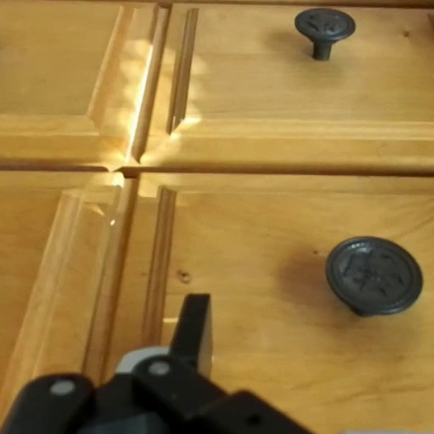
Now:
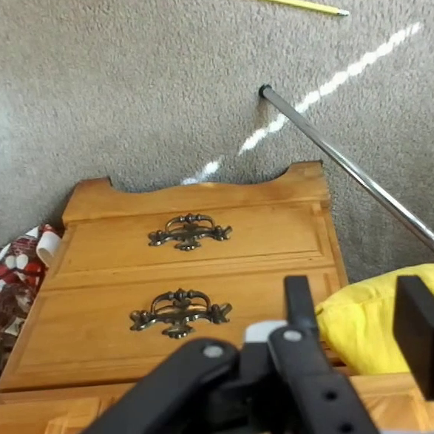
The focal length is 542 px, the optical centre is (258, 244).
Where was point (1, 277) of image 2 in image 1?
out of view
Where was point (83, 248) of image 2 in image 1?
out of view
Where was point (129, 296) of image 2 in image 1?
out of view
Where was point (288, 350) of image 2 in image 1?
on the gripper
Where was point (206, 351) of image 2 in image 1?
on the gripper
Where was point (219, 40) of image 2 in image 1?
out of view
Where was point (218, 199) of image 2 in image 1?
out of view
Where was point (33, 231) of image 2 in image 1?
out of view
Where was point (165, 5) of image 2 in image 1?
out of view
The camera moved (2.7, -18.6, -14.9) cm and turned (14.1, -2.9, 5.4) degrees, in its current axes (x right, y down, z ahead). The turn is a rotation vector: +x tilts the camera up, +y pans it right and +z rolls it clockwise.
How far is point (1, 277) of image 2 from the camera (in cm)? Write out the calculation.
In image 1: out of view, so can't triangulate
Depth ≈ 86.9 cm
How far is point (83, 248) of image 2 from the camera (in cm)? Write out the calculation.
In image 1: out of view, so can't triangulate
Depth ≈ 67.9 cm
